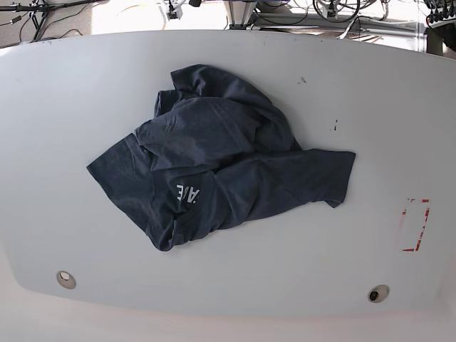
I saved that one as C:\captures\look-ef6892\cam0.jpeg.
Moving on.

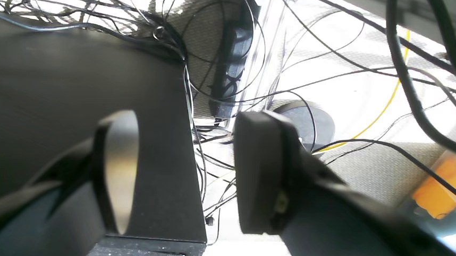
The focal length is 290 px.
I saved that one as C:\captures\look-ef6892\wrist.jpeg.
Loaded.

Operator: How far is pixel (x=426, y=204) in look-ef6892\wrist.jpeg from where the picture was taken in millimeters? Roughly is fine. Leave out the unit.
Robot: 999
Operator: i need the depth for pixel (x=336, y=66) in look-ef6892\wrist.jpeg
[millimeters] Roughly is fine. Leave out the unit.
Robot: 735
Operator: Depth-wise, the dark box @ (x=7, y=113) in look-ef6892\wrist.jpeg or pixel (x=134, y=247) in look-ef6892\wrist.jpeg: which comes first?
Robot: pixel (x=134, y=247) in look-ef6892\wrist.jpeg
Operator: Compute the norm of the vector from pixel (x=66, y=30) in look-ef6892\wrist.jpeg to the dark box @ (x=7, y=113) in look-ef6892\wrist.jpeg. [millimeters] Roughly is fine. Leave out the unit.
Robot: 301
